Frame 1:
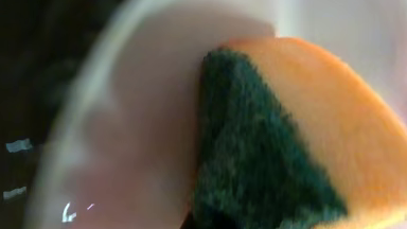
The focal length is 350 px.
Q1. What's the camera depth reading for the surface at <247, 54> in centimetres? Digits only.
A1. 9.3

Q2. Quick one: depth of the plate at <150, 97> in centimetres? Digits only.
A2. 9.2

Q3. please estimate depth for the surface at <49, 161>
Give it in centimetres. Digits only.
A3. 8.3

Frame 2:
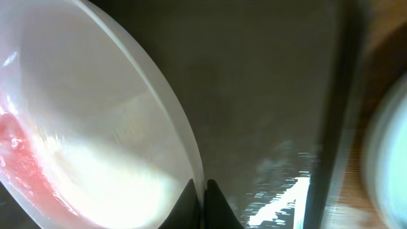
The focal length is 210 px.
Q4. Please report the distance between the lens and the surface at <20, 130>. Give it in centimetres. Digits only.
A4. 13.4

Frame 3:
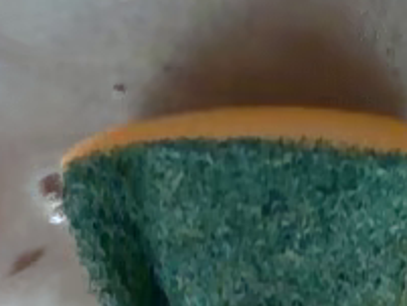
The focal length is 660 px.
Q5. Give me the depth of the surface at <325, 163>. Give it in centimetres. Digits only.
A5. 9.0

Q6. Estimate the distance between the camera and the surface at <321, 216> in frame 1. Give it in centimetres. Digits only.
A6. 7.1

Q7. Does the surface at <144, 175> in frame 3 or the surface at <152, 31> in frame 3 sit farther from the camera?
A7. surface at <152, 31> in frame 3

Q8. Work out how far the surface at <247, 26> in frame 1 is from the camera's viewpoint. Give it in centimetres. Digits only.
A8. 10.2

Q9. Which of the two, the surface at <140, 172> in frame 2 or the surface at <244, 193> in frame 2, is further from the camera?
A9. surface at <244, 193> in frame 2

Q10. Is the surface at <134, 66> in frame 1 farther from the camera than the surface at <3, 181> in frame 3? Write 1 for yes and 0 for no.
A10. 0

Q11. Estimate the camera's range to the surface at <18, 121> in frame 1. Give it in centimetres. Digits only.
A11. 7.7

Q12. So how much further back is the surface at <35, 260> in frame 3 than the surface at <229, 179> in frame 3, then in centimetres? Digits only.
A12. 3.4

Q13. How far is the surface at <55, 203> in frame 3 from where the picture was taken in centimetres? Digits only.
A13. 12.3

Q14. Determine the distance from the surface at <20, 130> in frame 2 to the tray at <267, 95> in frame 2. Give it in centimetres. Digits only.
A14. 17.5

